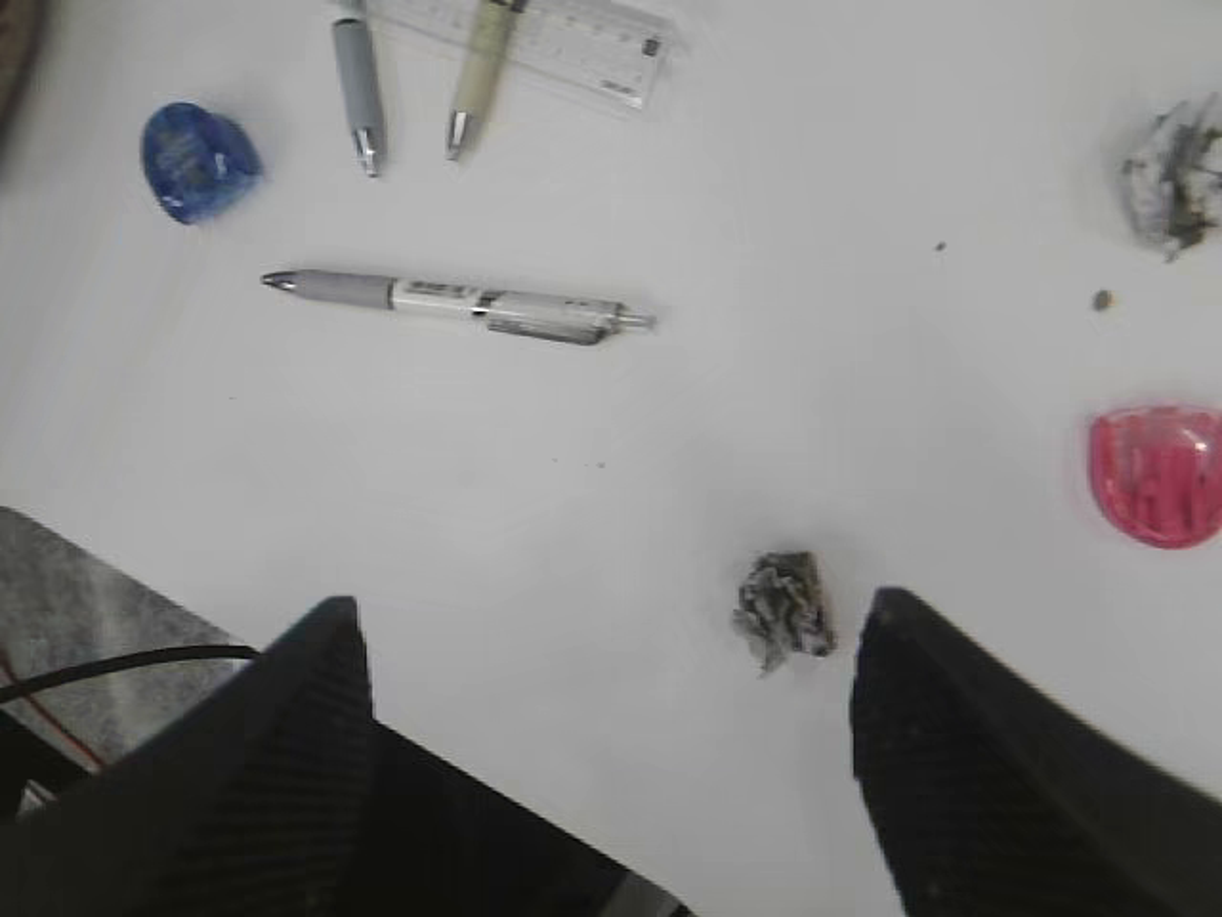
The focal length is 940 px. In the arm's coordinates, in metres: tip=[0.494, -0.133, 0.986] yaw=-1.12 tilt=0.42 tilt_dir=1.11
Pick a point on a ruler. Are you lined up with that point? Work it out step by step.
Ruler: at (600, 46)
Where the gripper would land: (753, 442)
Error right in the picture ≈ -0.054 m
Error up in the picture ≈ 0.134 m
Picture right, in the arm's axes = (cos(yaw), sin(yaw)) = (cos(-1.12), sin(-1.12)) = (0.436, -0.900)
Picture up, in the arm's axes = (-sin(yaw), cos(yaw)) = (0.900, 0.436)
Move = error right · picture right + error up · picture up = -0.054 · (0.436, -0.900) + 0.134 · (0.900, 0.436) = (0.097, 0.107) m
New position = tip + move = (0.494, -0.133) + (0.097, 0.107) = (0.591, -0.026) m
Distance to move = √(0.097² + 0.107²) = 0.144 m
Lined up (within 0.02 m)? 0.144 ≥ 0.02, so no
